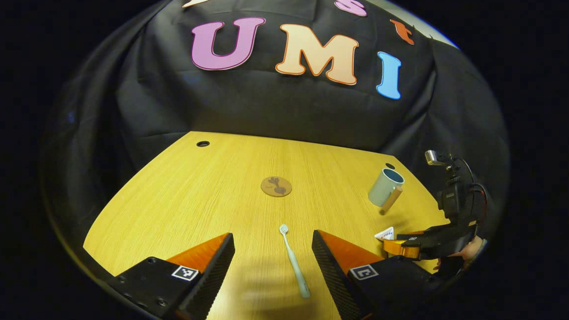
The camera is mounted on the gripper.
Looking at the spot at (206, 103) and the spot at (282, 231), what sits nearer the lens is the spot at (282, 231).
As for the spot at (377, 241) and the spot at (188, 96), the farther away is the spot at (188, 96).
The spot at (228, 58) appears at a camera distance of 47.1 cm.
The z-distance from the camera to the spot at (269, 104) is 61.1 cm.
